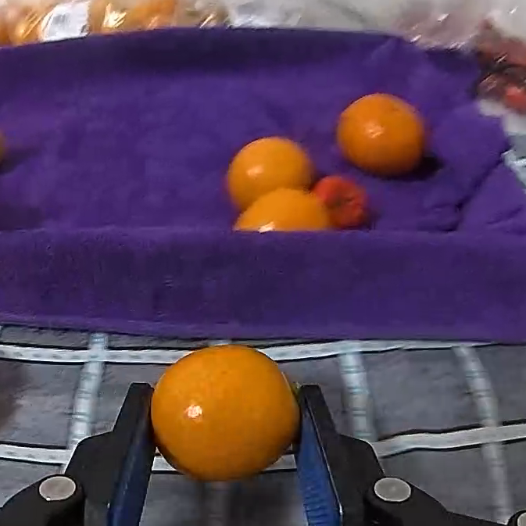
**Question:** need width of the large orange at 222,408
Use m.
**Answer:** 0.032m

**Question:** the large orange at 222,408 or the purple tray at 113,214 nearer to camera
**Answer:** The large orange

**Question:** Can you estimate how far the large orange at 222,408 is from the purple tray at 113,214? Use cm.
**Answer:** 12.6cm

